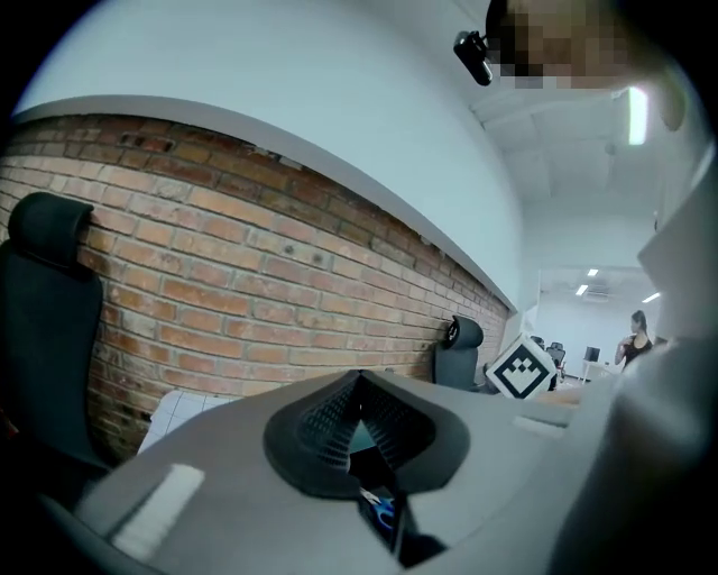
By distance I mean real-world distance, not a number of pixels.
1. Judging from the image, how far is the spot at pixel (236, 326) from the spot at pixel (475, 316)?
54.1 inches.
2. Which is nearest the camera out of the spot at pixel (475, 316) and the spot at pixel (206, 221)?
The spot at pixel (206, 221).
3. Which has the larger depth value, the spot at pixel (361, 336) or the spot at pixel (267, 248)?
The spot at pixel (361, 336).
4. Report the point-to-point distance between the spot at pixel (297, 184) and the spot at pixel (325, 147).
5.7 inches.
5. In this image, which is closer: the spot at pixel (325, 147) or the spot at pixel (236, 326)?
The spot at pixel (325, 147).
